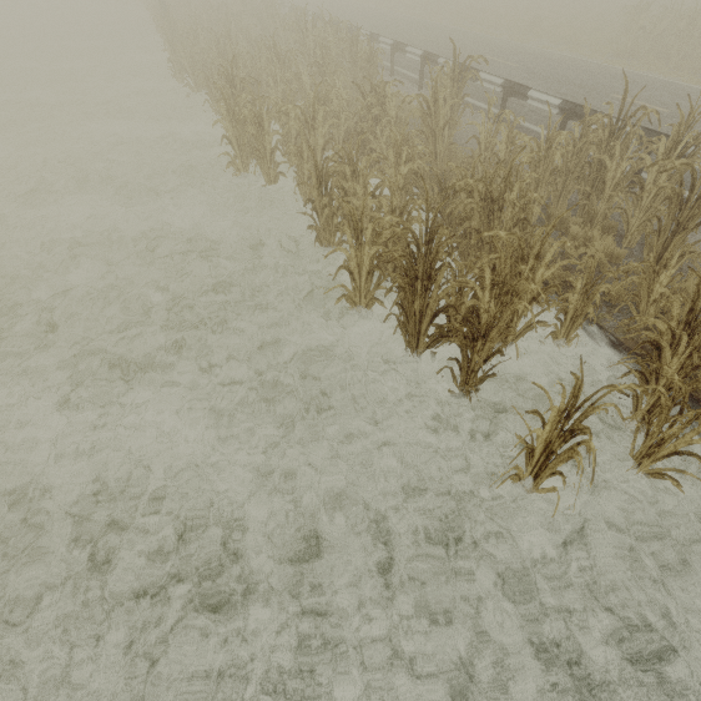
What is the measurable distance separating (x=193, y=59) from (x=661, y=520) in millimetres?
16442

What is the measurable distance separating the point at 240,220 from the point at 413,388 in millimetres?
5310

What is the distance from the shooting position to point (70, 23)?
2627 cm

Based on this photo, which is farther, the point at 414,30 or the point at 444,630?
the point at 414,30

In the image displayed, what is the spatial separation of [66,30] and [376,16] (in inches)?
717

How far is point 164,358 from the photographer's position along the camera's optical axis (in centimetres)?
551

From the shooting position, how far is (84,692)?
311 cm

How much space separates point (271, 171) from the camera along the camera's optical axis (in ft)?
27.2

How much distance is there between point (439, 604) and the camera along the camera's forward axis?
3366 millimetres

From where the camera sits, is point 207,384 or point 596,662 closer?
point 596,662

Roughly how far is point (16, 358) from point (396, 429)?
5.27m

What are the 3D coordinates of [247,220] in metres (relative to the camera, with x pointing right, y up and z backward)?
(-2.05, 2.61, -8.07)

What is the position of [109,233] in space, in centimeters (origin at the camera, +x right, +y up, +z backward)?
(-466, 225, -788)

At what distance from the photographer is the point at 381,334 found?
565 centimetres

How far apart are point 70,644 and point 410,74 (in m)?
16.3

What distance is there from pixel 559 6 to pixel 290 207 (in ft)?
92.7

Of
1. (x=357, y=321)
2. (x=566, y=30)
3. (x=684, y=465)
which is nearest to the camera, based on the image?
(x=684, y=465)

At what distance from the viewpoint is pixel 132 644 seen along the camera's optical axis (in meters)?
3.30

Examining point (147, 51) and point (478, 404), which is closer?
point (478, 404)

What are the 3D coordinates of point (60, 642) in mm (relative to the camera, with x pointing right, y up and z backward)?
(-2362, -2390, -3338)

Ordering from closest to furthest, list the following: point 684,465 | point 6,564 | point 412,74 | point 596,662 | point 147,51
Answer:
point 596,662, point 6,564, point 684,465, point 412,74, point 147,51

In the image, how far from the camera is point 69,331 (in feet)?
19.6

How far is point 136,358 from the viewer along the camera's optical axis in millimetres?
5536
